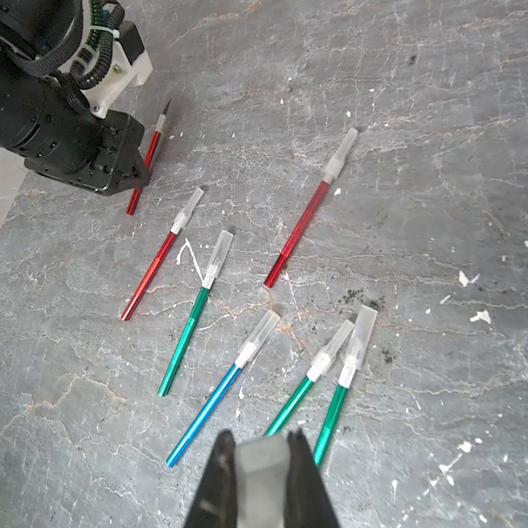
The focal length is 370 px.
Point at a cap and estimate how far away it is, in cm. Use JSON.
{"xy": [322, 362], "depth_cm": 25.9}
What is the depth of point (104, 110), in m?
0.327
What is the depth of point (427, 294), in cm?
25.1
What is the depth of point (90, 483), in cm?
33.0
